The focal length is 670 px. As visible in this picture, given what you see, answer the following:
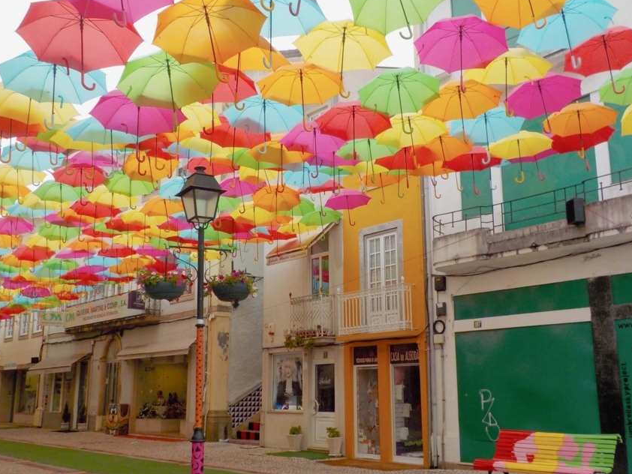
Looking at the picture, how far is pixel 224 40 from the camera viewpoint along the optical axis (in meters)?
7.07

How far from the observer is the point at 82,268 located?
1993 cm

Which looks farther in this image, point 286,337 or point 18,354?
point 18,354

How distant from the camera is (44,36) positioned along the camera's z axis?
699 cm

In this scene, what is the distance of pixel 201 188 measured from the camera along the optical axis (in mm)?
8111

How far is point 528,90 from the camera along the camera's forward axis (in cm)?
906

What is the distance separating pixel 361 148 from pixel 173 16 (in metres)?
4.45

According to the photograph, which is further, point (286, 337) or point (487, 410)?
point (286, 337)

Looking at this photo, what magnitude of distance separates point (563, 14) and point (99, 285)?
24646 millimetres

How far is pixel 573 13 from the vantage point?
7.91 meters

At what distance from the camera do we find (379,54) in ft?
27.4

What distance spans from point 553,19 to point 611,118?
6.28ft

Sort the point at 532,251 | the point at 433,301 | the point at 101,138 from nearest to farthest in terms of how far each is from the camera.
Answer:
the point at 101,138, the point at 532,251, the point at 433,301

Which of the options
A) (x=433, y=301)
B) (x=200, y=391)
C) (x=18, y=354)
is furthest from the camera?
(x=18, y=354)

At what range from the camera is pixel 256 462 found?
15.1 meters

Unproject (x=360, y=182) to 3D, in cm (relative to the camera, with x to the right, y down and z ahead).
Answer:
(102, -124, 1519)

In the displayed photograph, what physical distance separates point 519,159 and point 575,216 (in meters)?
1.46

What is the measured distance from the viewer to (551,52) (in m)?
12.5

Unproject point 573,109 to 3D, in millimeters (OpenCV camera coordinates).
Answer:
(3588, -1786, 9251)

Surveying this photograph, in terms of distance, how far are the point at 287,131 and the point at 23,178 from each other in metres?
5.12

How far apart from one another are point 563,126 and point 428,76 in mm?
2247

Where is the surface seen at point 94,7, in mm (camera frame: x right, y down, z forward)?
(-2042, -2119, 6162)
